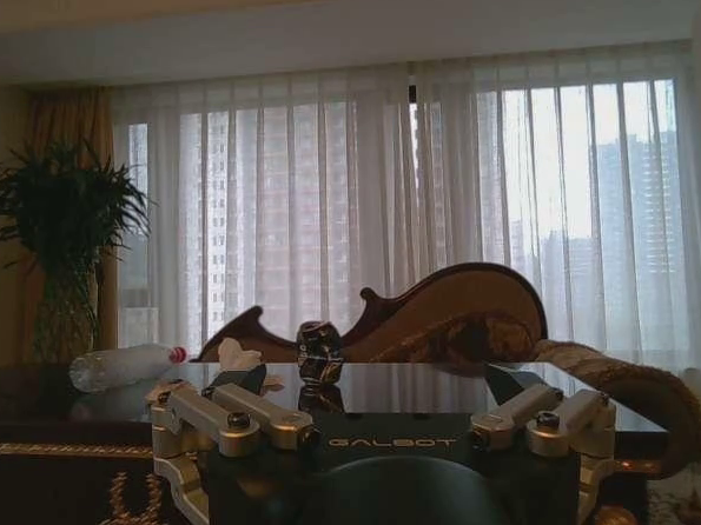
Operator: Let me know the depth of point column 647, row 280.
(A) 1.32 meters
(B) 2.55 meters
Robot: B
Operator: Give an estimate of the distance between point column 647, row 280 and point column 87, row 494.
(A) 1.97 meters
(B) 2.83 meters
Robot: B
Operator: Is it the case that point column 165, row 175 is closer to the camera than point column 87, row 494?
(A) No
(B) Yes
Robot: A
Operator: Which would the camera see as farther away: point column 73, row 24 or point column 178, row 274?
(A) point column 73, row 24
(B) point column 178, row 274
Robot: B
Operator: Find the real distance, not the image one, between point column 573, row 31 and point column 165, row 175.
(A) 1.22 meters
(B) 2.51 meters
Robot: B
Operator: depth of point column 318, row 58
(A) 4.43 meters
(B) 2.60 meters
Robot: B
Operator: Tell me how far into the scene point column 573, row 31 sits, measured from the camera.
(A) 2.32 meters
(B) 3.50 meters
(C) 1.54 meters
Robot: A
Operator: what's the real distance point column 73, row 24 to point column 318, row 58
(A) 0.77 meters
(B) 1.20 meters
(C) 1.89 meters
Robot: B
